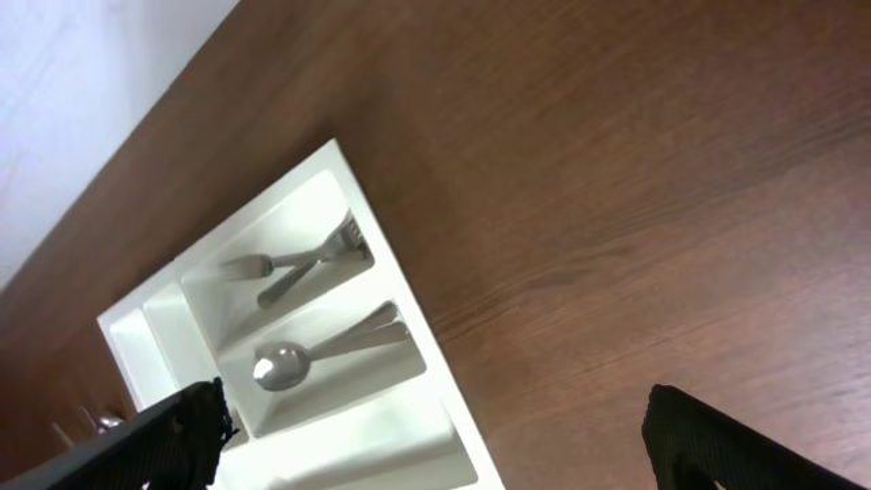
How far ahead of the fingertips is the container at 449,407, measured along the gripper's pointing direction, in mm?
Around 207 mm to go.

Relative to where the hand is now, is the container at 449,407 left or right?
Easy: right.

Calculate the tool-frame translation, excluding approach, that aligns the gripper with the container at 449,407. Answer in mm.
You'd move 14 mm to the right and 207 mm down.

